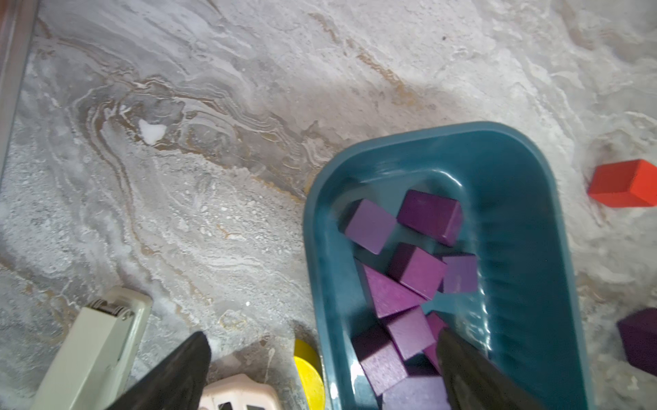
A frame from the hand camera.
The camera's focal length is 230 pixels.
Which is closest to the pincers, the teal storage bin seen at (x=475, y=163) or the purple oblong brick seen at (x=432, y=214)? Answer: purple oblong brick
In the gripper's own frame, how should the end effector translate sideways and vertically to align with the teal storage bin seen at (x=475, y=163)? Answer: right 4.8 inches, up 1.4 inches
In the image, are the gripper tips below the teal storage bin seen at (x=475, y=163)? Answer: yes
